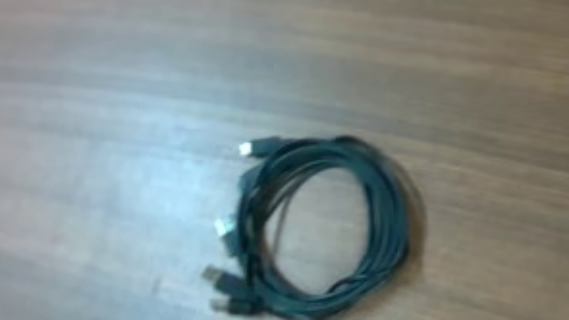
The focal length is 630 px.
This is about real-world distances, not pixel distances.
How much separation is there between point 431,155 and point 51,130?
0.320 m

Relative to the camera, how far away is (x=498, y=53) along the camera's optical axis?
1.392 feet

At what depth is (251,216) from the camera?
1.497 feet

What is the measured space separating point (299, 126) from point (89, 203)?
0.588 ft

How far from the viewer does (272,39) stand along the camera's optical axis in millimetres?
500

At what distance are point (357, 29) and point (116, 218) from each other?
233 mm

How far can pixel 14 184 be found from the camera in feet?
1.813

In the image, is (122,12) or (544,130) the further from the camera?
(122,12)

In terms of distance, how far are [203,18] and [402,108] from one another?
19.1 cm

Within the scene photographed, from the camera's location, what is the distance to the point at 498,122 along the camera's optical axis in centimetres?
40.9

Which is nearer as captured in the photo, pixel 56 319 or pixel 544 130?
pixel 544 130

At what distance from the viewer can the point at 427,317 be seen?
0.387 metres

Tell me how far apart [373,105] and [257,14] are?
0.425 ft

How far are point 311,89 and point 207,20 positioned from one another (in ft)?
0.384

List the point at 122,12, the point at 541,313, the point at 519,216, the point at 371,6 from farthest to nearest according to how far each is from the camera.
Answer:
1. the point at 122,12
2. the point at 371,6
3. the point at 519,216
4. the point at 541,313

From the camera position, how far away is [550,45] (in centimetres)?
41.1

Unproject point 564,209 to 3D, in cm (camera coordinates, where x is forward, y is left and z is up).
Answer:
(37.4, -17.7, -3.1)

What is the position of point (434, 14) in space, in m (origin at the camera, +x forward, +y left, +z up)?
(0.453, -0.111, 0.107)

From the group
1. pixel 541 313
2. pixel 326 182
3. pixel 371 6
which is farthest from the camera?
pixel 371 6

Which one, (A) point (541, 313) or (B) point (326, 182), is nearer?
(A) point (541, 313)

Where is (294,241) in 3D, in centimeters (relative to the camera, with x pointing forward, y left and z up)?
(43.9, -0.8, -5.7)

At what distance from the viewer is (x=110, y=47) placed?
56.1cm

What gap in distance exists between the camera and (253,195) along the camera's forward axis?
1.504 ft
